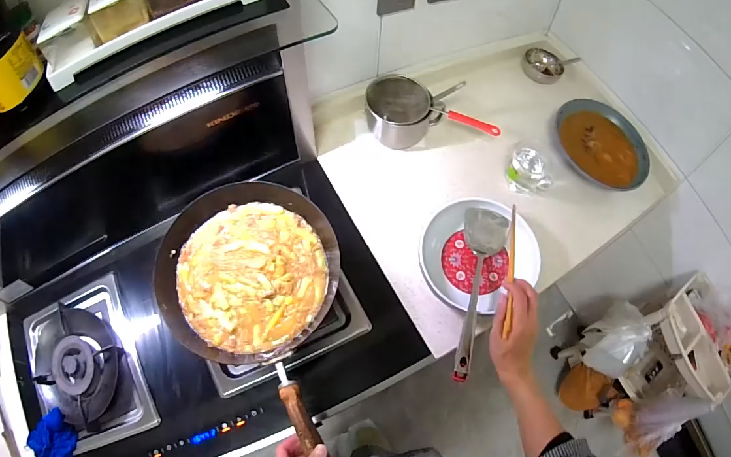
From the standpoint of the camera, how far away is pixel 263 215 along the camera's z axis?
2.372 ft

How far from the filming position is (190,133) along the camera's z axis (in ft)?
2.491

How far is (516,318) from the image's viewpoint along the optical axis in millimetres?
548

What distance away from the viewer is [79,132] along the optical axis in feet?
1.362

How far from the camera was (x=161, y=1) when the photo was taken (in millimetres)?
387

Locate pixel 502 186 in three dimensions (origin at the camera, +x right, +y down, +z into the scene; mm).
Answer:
(306, -93, 866)

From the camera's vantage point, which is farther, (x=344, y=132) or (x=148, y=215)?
(x=344, y=132)

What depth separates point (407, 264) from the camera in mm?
776

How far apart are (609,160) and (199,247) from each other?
92.4 centimetres

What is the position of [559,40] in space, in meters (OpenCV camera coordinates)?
(0.589, -0.573, 1.027)

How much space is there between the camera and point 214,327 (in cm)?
63.2

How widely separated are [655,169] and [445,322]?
0.674 meters

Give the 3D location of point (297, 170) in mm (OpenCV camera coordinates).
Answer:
(-152, -129, 885)

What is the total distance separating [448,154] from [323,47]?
0.370 m

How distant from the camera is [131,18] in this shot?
378 mm

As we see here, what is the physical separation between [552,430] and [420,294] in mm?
361

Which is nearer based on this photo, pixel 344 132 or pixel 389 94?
pixel 389 94

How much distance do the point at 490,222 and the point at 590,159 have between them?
0.327 meters

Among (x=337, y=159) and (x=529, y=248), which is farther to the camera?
(x=337, y=159)

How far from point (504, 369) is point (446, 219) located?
1.085ft

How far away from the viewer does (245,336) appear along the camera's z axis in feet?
2.067
